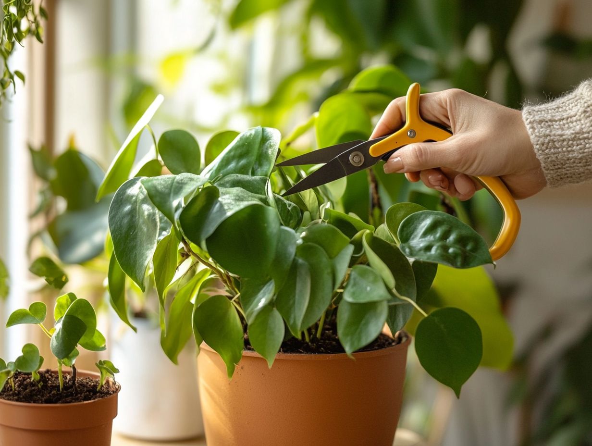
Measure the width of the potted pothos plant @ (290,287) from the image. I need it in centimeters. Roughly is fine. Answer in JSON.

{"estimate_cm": 30}

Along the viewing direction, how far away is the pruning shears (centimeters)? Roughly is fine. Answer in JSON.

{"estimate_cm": 76}

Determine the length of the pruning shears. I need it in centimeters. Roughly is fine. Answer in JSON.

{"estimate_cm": 19}

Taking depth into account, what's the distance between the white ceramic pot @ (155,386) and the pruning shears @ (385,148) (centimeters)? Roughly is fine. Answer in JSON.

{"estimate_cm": 33}

